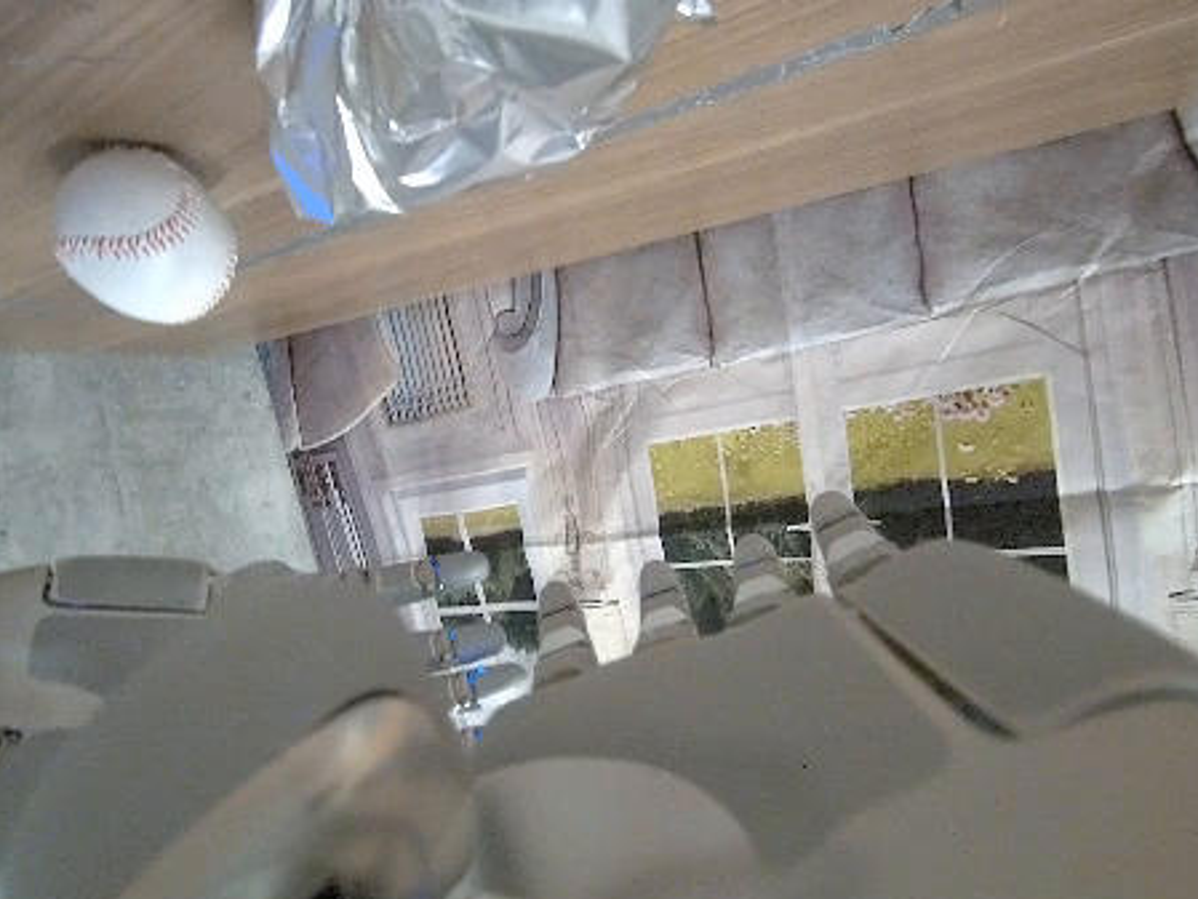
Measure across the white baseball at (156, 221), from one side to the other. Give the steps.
Actual span ≈ 7.0 cm
Opposite edges: (85, 293), (198, 180)
Span in the image = sqrt((198 - 85)^2 + (293 - 180)^2) = 160 px
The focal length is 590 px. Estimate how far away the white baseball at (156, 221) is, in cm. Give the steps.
Depth = focal length * actual span / span in the image = 590 * 7.0 / 160 = 25.8 cm
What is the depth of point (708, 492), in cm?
61.4
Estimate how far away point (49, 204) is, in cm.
32.4
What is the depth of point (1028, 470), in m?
0.470
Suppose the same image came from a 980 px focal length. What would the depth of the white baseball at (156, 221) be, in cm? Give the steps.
Depth = focal length * actual span / span in the image = 980 * 7.0 / 160 = 42.9 cm
